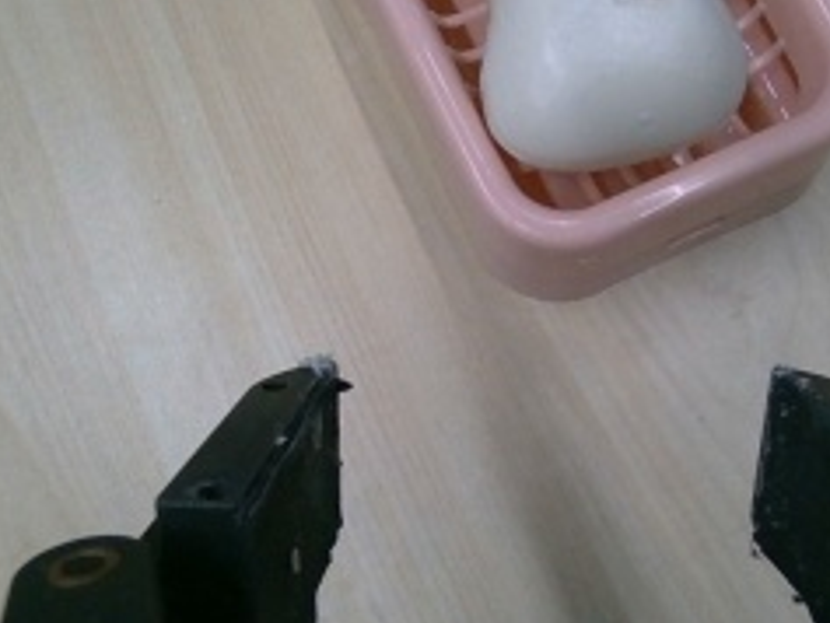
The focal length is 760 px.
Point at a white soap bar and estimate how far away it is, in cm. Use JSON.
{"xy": [618, 61], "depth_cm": 13.6}
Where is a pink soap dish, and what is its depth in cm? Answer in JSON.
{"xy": [572, 229], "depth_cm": 14.5}
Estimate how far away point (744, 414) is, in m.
0.170
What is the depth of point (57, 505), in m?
0.176
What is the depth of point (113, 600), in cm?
6.2
